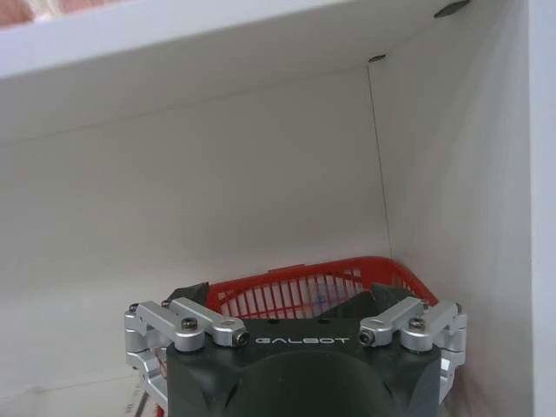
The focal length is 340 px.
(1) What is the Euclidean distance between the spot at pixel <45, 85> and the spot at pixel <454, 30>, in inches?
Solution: 9
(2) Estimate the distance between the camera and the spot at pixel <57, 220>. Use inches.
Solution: 16
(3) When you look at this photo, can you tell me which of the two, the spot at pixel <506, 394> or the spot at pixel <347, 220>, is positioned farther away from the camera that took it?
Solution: spot at pixel <347, 220>
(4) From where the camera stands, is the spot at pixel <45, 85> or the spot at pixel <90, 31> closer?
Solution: spot at pixel <90, 31>
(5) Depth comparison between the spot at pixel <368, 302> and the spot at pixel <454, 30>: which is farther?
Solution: spot at pixel <368, 302>
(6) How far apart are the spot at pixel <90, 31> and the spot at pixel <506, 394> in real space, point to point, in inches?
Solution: 12
